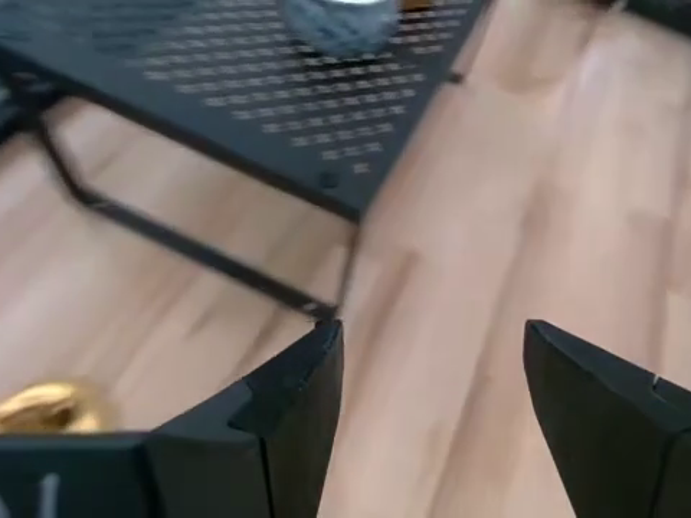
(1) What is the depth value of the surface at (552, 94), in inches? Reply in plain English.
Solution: The depth of the surface at (552, 94) is 19.3 in.
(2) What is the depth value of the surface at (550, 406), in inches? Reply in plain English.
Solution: The depth of the surface at (550, 406) is 3.5 in.
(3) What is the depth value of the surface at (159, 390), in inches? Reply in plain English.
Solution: The depth of the surface at (159, 390) is 11.8 in.
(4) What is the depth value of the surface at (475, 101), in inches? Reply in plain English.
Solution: The depth of the surface at (475, 101) is 18.4 in.
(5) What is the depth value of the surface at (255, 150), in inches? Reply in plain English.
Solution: The depth of the surface at (255, 150) is 8.9 in.
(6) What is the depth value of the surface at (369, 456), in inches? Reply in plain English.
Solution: The depth of the surface at (369, 456) is 11.4 in.
